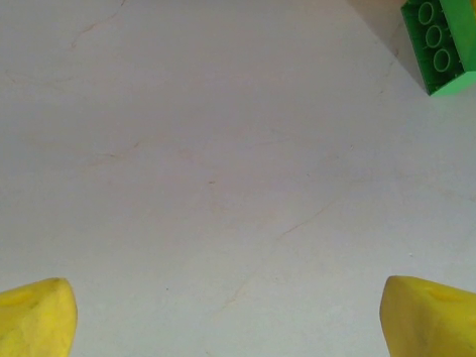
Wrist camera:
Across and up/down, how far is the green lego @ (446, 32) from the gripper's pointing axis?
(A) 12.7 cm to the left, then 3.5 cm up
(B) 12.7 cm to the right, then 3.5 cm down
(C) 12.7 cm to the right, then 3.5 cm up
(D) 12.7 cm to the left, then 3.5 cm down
(C) 12.7 cm to the right, then 3.5 cm up
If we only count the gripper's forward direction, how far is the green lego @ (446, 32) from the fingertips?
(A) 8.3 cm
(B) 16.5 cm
(B) 16.5 cm
